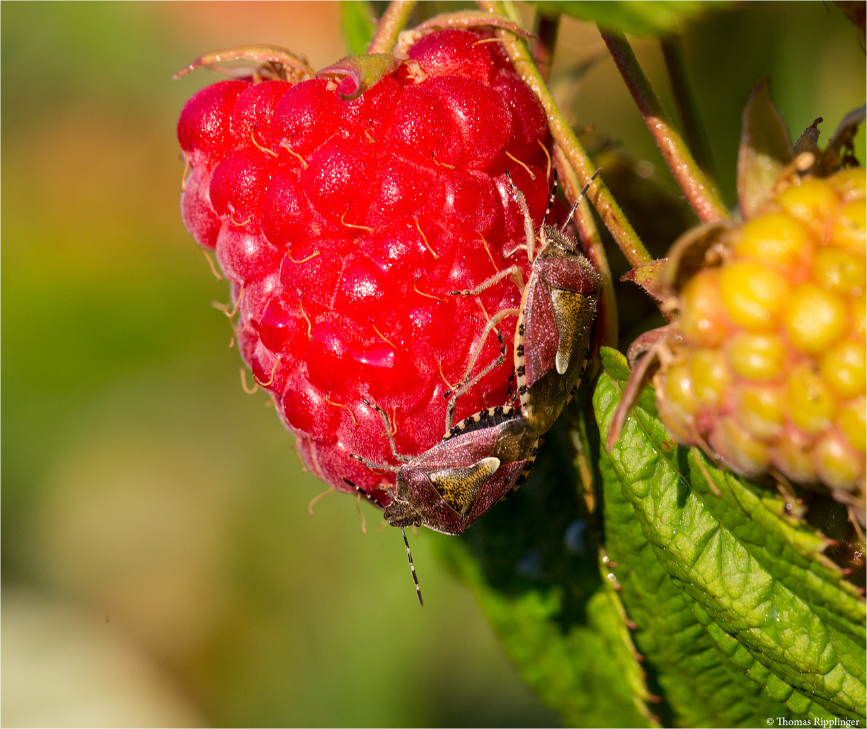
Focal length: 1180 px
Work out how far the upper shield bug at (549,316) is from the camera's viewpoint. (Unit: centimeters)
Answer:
6.2 centimeters.
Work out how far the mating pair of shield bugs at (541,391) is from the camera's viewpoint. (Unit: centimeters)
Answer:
6.3 centimeters.
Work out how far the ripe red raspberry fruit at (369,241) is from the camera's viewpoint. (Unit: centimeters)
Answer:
6.3 centimeters.
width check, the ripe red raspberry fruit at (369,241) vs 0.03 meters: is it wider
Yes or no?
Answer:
No.
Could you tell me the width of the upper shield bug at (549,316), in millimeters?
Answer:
8 millimeters.
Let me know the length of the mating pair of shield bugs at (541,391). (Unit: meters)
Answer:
0.024 meters.
